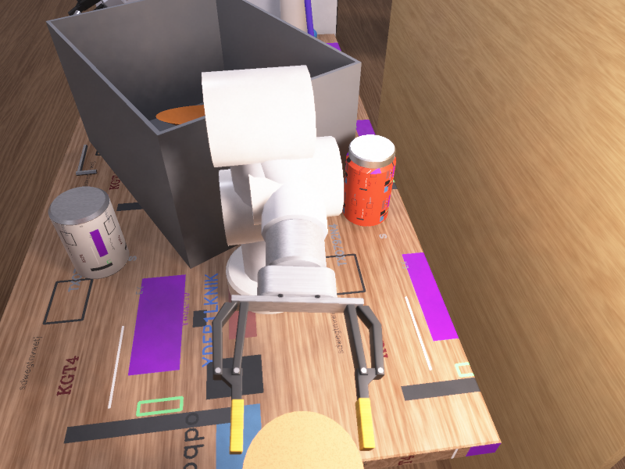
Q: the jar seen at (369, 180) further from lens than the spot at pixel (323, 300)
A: yes
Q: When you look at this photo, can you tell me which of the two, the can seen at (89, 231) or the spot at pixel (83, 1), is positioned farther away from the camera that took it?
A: spot at pixel (83, 1)
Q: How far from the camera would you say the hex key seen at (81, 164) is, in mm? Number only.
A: 849
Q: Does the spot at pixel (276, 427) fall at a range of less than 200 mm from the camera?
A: no
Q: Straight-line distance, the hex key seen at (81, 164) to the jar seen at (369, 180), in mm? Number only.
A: 512
